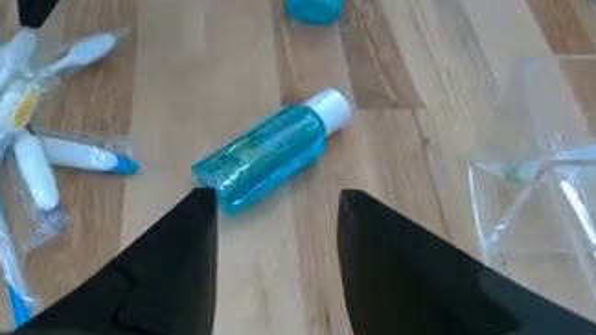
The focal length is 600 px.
Is the point at (201,83) more distant from the camera than 53 cm?
[1] No [2] Yes
-> 1
The point at (251,210) — depth?
[1] 55 cm [2] 17 cm [3] 31 cm
-> 3
Is the point at (401,299) in front of the point at (17,153), as seen from the camera?
[1] No [2] Yes
-> 2
